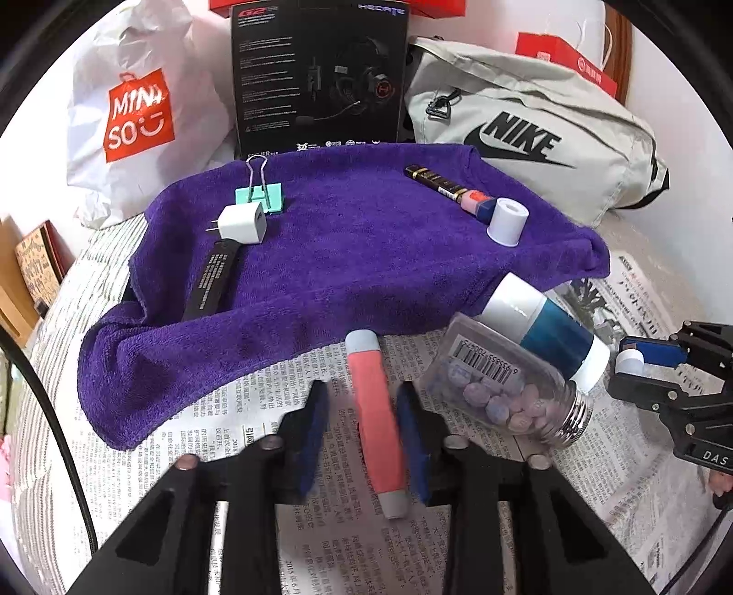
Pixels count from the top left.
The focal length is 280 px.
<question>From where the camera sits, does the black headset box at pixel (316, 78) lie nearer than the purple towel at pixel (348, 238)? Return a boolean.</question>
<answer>False</answer>
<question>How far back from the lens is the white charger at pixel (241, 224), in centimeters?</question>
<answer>17.5 cm.</answer>
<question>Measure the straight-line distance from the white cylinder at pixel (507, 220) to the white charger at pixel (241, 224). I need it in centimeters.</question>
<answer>20.0 cm.</answer>
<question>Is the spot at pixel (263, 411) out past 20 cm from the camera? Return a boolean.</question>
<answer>False</answer>
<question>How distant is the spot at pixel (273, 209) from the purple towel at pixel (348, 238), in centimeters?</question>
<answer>7.6 cm.</answer>
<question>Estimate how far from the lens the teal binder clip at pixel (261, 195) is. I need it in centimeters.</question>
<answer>21.3 cm.</answer>
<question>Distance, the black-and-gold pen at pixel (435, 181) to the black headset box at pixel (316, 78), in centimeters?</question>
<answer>19.5 cm.</answer>
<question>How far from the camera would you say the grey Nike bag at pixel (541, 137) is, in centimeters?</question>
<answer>23.4 cm.</answer>
